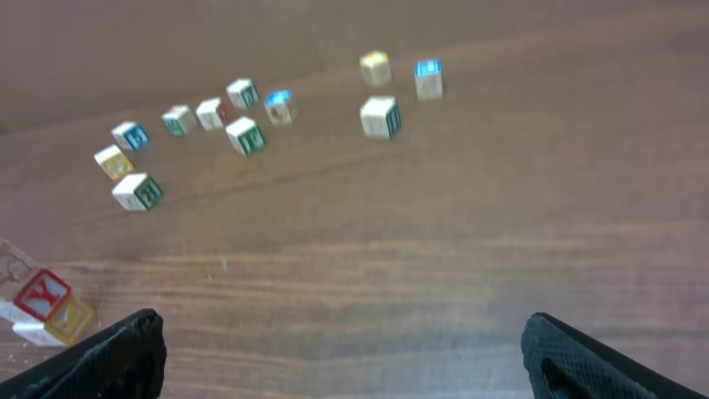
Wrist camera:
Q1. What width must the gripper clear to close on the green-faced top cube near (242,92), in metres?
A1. Around 0.040 m

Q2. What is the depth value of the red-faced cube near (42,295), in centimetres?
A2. Around 25.7 cm

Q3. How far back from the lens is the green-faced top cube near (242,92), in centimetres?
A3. Around 51.4 cm

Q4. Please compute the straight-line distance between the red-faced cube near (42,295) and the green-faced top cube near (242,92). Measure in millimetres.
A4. Around 346 mm

